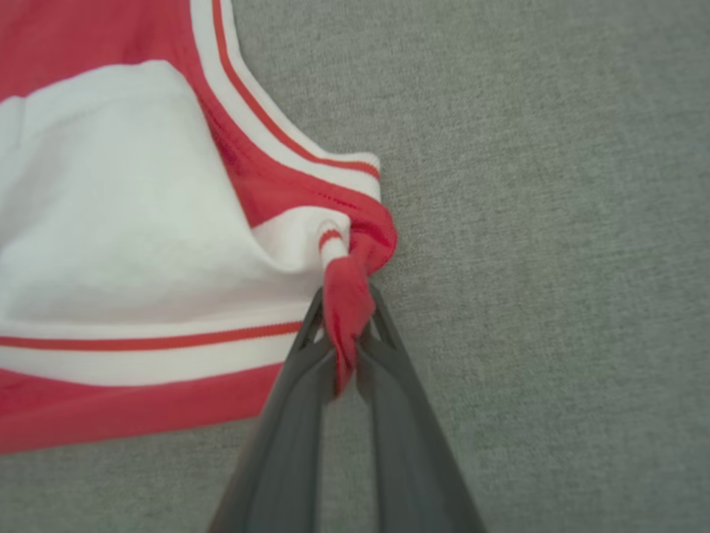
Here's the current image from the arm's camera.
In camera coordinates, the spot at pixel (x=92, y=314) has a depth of 114 mm.
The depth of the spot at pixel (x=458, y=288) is 115 mm.
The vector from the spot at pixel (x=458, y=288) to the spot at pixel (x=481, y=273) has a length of 8 mm.
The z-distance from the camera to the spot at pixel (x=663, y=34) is 131 mm.
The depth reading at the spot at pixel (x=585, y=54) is 130 mm.
